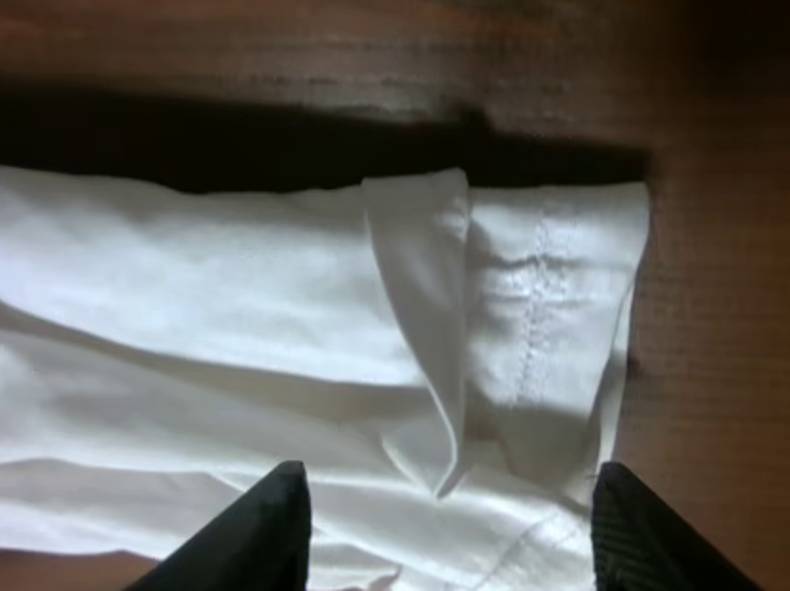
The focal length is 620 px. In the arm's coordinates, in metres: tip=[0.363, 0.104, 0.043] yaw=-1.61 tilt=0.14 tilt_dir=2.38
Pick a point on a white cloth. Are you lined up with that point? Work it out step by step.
White cloth: pixel (131, 338)
Where the gripper would land: (469, 367)
Offset right in the image ≈ -0.071 m
Offset up in the image ≈ 0.002 m
Image right, in the arm's axes = (cos(yaw), sin(yaw)) = (cos(-1.61), sin(-1.61)) = (-0.039, -0.999)
Image up, in the arm's axes = (-sin(yaw), cos(yaw)) = (0.999, -0.039)
Move = offset right × image right + offset up × image up = -0.071 × (-0.039, -0.999) + 0.002 × (0.999, -0.039) = (0.005, 0.071) m
Target = tip + move = (0.363, 0.104) + (0.005, 0.071) = (0.368, 0.175) m
Distance to move = √(0.005² + 0.071²) = 0.071 m
Lined up (within 0.02 m)? 0.071 ≥ 0.02, so no
